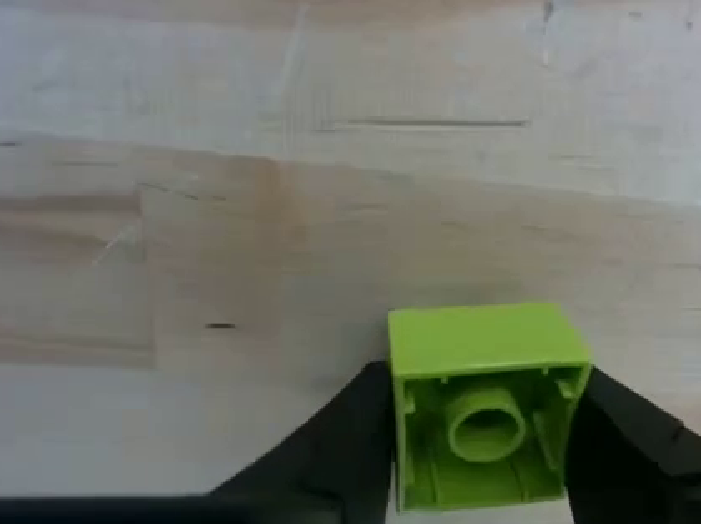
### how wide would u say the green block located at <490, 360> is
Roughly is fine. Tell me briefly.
I'd put it at 3 cm.

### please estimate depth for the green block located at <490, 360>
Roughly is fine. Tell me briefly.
8 cm or so.

